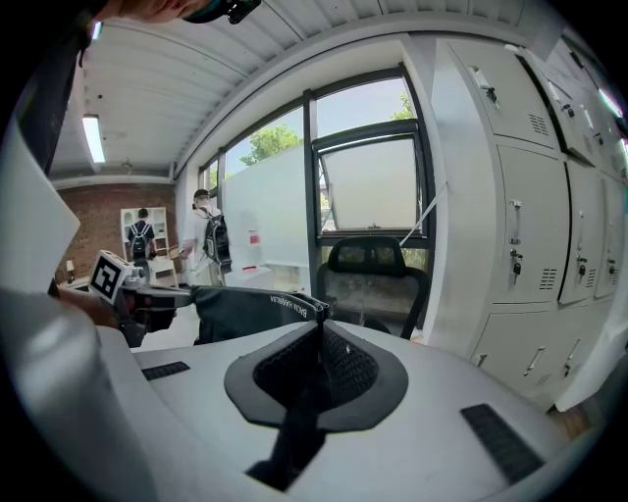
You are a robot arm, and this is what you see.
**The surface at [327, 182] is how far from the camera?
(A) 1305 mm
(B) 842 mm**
(A) 1305 mm

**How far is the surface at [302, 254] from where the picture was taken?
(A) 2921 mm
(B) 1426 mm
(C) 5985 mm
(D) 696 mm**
(B) 1426 mm

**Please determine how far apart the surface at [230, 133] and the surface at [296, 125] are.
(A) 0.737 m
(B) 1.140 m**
(B) 1.140 m

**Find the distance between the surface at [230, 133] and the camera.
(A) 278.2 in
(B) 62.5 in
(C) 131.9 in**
(B) 62.5 in

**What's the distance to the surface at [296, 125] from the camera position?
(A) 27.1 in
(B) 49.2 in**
(B) 49.2 in

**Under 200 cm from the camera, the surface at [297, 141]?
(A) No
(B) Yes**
(B) Yes

